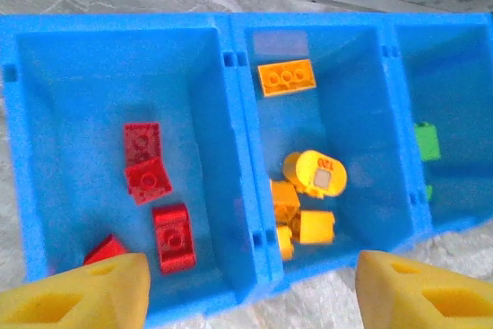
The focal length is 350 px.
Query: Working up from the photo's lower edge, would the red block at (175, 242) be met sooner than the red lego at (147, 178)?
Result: yes
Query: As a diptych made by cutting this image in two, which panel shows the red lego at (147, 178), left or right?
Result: left
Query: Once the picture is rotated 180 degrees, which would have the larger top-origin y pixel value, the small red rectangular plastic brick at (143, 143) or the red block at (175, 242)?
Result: the small red rectangular plastic brick
